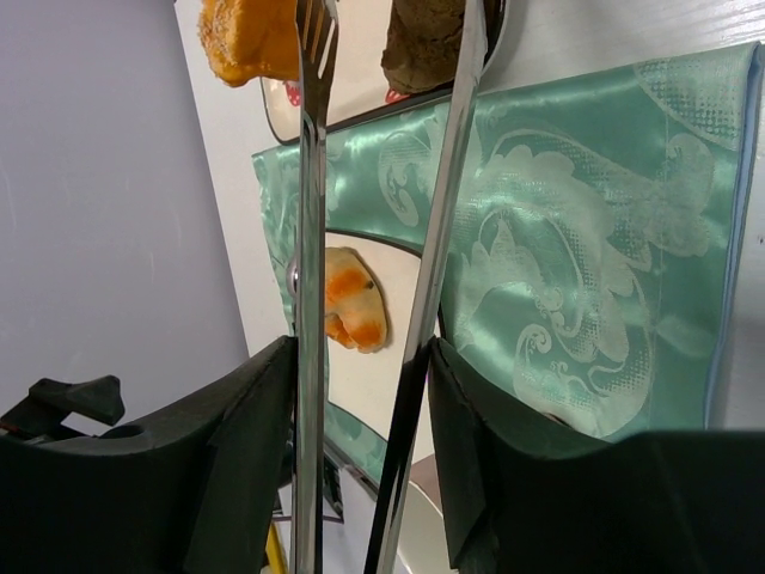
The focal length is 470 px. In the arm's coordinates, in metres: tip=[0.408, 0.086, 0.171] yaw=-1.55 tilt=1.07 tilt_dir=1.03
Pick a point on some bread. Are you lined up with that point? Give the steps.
Bread: at (248, 36)
Going straight down, the gripper lands at: (630, 265)
Error right in the picture ≈ -0.310 m
Error up in the picture ≈ 0.118 m
Picture right, in the arm's axes = (cos(yaw), sin(yaw)) = (cos(-1.55), sin(-1.55)) = (0.021, -1.000)
Picture up, in the arm's axes = (-sin(yaw), cos(yaw)) = (1.000, 0.021)
Move = error right × picture right + error up × picture up = -0.310 × (0.021, -1.000) + 0.118 × (1.000, 0.021) = (0.111, 0.312) m
Goal = tip + move = (0.408, 0.086) + (0.111, 0.312) = (0.519, 0.398) m
Length of the move = √(0.111² + 0.312²) = 0.331 m
Lined up (within 0.02 m)? 0.331 ≥ 0.02, so no
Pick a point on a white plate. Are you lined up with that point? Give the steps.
White plate: at (362, 379)
Going straight down, the gripper lands at: (630, 265)
Error right in the picture ≈ -0.252 m
Error up in the picture ≈ -0.204 m
Picture right, in the arm's axes = (cos(yaw), sin(yaw)) = (cos(-1.55), sin(-1.55)) = (0.021, -1.000)
Picture up, in the arm's axes = (-sin(yaw), cos(yaw)) = (1.000, 0.021)
Move = error right × picture right + error up × picture up = -0.252 × (0.021, -1.000) + (-0.204) × (1.000, 0.021) = (-0.209, 0.248) m
Goal = tip + move = (0.408, 0.086) + (-0.209, 0.248) = (0.199, 0.334) m
Length of the move = √((-0.209)² + 0.248²) = 0.324 m
Lined up (within 0.02 m)? 0.324 ≥ 0.02, so no
